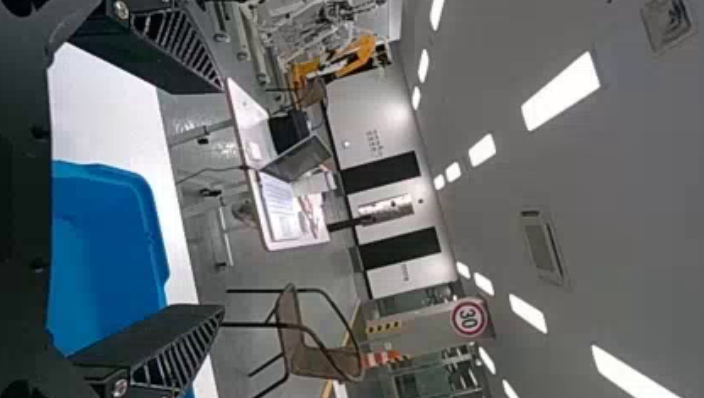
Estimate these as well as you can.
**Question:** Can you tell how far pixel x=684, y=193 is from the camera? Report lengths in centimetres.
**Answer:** Approximately 202.2 centimetres.

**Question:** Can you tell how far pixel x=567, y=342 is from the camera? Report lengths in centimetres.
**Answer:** Approximately 409.6 centimetres.

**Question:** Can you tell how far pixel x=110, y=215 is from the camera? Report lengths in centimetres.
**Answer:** Approximately 40.3 centimetres.

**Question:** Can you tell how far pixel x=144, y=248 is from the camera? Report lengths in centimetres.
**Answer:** Approximately 40.5 centimetres.

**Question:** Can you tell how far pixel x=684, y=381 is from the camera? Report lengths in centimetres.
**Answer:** Approximately 241.8 centimetres.

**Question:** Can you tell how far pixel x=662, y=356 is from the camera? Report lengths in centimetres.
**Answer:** Approximately 256.5 centimetres.

